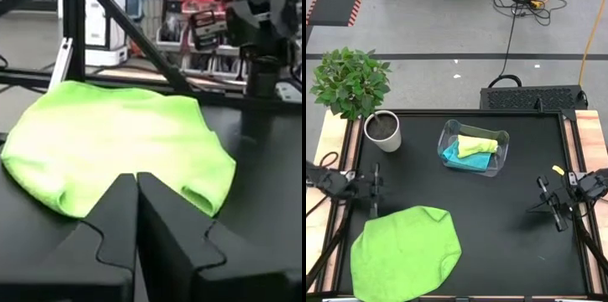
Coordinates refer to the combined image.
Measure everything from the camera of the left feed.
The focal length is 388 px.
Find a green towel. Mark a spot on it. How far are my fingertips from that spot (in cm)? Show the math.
Where the fingertips would meet: pixel (133, 188), depth: about 10.9 cm
Green towel: pixel (119, 146), depth: about 52.7 cm
Forward = object depth - fingertip depth = 52.7 - 10.9 = 41.8 cm
Right of the fingertips: about 2.0 cm
Down from the fingertips: about 1.3 cm
Total distance = sqrt(forward^2 + right^2 + down^2) = sqrt(41.8^2 + 2.0^2 + 1.3^2) = 41.9 cm
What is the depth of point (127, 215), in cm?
7.7
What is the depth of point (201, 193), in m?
0.407
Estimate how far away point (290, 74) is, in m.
0.684
